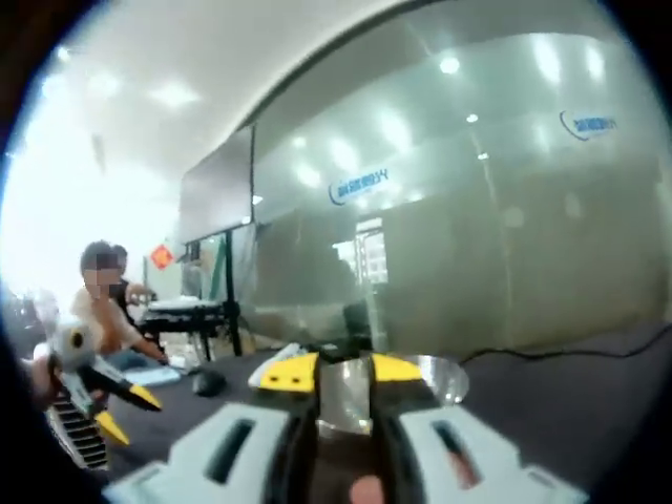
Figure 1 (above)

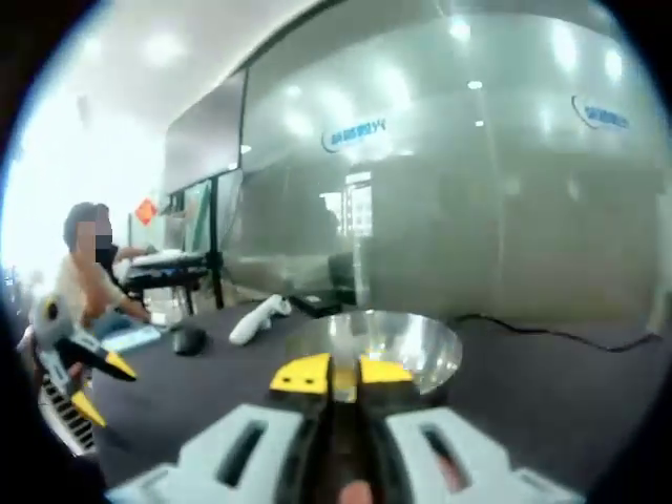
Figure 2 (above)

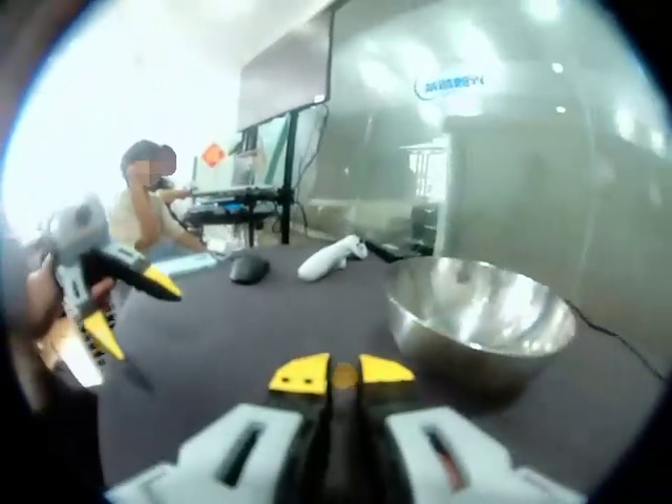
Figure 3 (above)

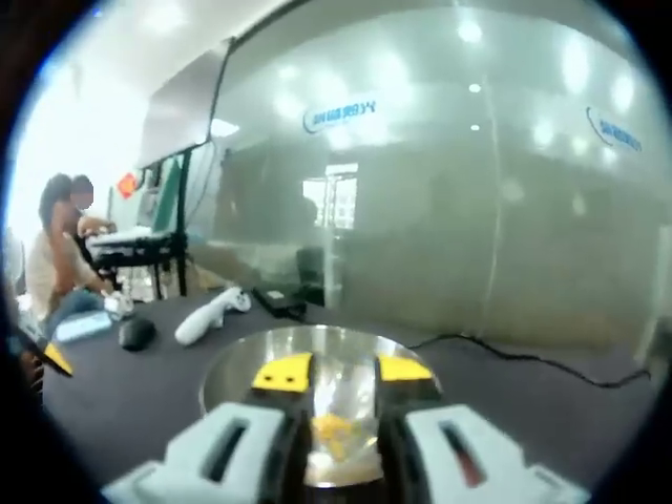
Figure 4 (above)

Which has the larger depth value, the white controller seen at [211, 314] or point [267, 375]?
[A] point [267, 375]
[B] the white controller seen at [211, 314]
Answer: [B]
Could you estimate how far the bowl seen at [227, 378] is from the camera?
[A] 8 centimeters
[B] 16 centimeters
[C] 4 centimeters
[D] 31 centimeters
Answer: [B]
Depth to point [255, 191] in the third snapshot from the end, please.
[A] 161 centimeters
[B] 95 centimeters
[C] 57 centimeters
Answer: [B]
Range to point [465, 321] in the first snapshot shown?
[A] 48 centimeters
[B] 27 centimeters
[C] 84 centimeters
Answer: [A]
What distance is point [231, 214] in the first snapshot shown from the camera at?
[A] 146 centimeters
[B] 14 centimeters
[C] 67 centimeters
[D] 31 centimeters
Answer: [C]
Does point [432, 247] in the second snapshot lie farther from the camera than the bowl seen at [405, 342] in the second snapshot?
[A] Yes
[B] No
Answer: [A]
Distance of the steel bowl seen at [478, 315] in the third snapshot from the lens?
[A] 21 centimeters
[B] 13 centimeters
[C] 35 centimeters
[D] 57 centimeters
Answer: [A]
